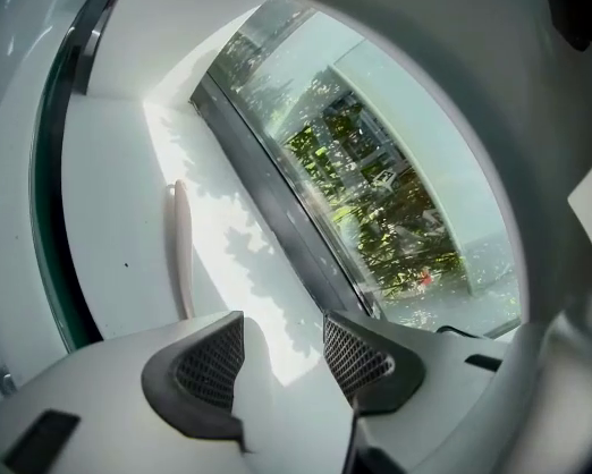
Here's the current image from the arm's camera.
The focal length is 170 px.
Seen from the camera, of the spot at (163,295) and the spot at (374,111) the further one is the spot at (374,111).
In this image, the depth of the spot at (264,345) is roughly 20.1 centimeters.
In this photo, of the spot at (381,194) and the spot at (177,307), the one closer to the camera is the spot at (177,307).
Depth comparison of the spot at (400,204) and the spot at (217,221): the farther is the spot at (400,204).
